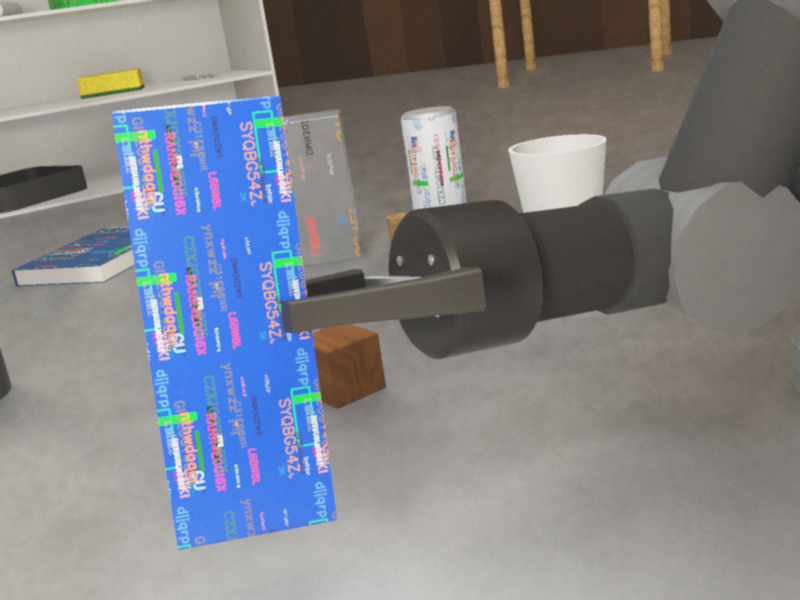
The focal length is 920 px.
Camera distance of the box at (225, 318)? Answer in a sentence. The distance between the lens and the box at (225, 318) is 0.381 m.
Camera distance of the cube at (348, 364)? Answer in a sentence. The distance between the lens and the cube at (348, 364) is 0.617 m.
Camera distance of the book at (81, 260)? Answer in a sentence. The distance between the lens and the book at (81, 260) is 1.058 m.
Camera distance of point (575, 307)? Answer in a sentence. The distance between the lens and point (575, 307) is 0.480 m.
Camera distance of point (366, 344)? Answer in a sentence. The distance between the lens and point (366, 344) is 0.624 m.
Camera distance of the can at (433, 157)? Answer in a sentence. The distance between the lens and the can at (433, 157) is 1.085 m.
